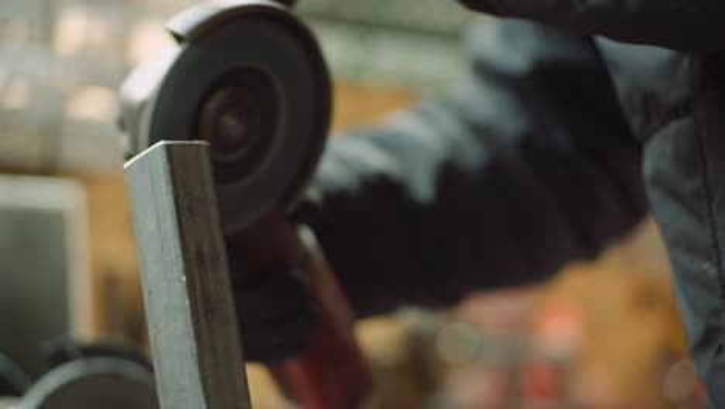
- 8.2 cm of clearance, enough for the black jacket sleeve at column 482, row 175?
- Nope.
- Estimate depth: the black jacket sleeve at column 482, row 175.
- 1.147 m.
